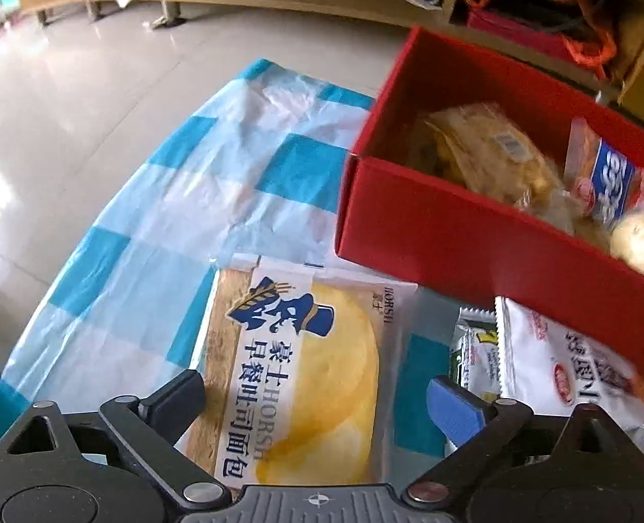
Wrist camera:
### Which lies at a shorter distance from the camera: the blue-and-white checked cloth at [176, 233] or the small green-and-white packet at [475, 356]?
small green-and-white packet

### distance from camera to the white snack bag at [569, 361]? Measure in inches. Leave out the unit.
5.7

### Which one is more distant from the lens: the tiled floor at [64, 101] or the spot at [101, 379]?
tiled floor at [64, 101]

### Is it more than 9 in from the camera to the flat yellow bread packet at [304, 381]?
No.

### farther from camera: the spot at [345, 296] than the spot at [214, 118]?
No.

### Could you check if the red box at [488, 249] is closer to the camera than 3 in?
No.

### Can you tell how far the spot at [67, 42] is from the camera? Measure in inches. Leave out the unit.
34.9

### The spot at [479, 322]: more than 10 in from the lens or not?
No.

